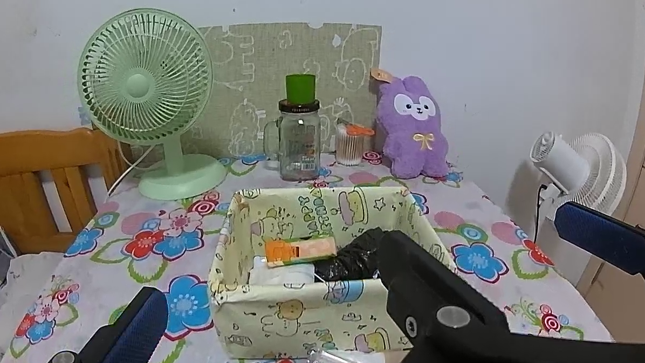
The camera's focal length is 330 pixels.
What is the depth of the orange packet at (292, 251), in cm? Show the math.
Real size ≈ 7.1 cm
Edge pixels: (265, 255), (335, 245)
Apparent size = √((335 − 265)² + (255 − 245)²) = 71 px
Depth = focal length × real size ÷ apparent size = 330 × 7.1 ÷ 71 = 33.0 cm
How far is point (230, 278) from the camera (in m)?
0.267
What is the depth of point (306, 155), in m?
0.575
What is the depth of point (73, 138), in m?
0.612
